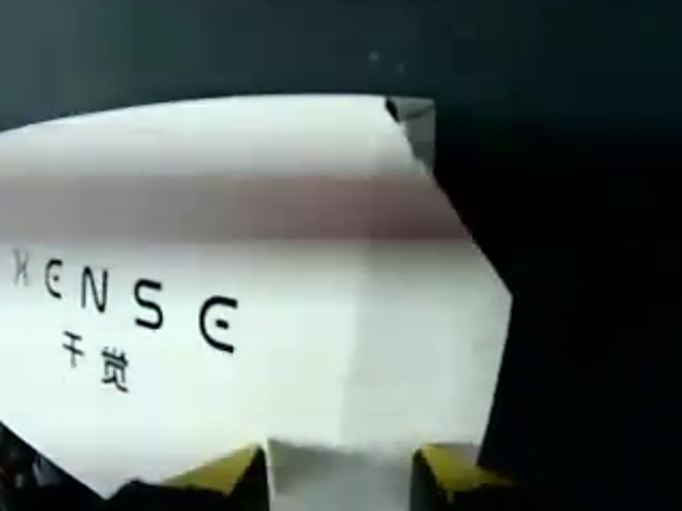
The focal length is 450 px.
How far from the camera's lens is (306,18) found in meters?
0.130

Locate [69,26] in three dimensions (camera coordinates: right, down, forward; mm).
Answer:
(-131, -114, 168)

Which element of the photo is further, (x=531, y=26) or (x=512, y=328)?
(x=512, y=328)

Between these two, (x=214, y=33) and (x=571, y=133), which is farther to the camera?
(x=214, y=33)

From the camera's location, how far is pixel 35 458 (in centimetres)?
204.1

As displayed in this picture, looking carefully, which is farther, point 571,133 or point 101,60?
point 101,60

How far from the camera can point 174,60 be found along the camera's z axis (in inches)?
6.09

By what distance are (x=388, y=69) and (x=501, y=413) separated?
0.434ft

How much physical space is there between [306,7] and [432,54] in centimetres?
4.4

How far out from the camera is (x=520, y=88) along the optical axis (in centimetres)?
11.4

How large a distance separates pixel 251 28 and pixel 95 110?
96 mm

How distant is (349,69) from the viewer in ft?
0.433

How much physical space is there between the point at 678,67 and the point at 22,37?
29.7 cm

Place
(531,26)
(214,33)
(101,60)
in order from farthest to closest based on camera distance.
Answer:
(101,60) → (214,33) → (531,26)

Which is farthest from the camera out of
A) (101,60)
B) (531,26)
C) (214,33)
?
(101,60)

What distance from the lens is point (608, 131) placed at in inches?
4.25

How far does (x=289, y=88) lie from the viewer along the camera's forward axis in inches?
5.60

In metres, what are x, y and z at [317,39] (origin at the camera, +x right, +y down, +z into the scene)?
(-0.007, -0.069, 0.131)

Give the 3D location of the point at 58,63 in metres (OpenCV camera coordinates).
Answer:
(-0.142, -0.100, 0.180)

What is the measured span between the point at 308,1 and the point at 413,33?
0.036m

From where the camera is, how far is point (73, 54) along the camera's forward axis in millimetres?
173

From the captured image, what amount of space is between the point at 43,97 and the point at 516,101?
8.98 inches

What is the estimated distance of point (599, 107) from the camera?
4.19 inches
